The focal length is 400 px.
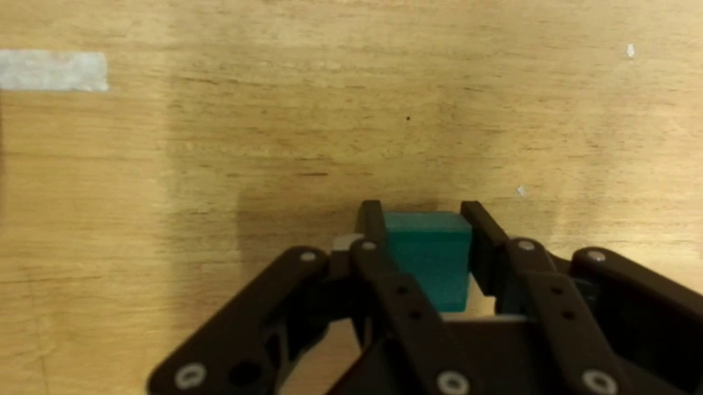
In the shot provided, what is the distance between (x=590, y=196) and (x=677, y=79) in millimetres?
62

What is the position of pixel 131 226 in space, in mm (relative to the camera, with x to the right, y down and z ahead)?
(-86, 11, 155)

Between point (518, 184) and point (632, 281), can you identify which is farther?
point (518, 184)

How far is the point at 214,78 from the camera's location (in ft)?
0.480

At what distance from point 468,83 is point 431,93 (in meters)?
0.016

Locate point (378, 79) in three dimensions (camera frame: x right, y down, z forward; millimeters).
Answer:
(10, -47, 156)

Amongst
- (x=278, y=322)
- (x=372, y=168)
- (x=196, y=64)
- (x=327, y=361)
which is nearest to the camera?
(x=278, y=322)

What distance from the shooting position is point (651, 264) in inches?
8.00

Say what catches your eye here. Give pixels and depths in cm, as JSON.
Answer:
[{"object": "green block", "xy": [431, 263], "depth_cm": 15.2}]

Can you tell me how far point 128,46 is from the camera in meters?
0.139

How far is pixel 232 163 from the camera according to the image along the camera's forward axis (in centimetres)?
15.5

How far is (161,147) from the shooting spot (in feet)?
0.490

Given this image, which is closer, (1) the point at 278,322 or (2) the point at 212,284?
(1) the point at 278,322

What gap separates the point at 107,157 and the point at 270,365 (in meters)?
0.108

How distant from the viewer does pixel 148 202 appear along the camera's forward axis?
0.505 feet

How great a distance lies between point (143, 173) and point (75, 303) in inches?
2.37

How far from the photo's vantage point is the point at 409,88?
159 mm

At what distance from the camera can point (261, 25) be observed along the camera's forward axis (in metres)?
0.144
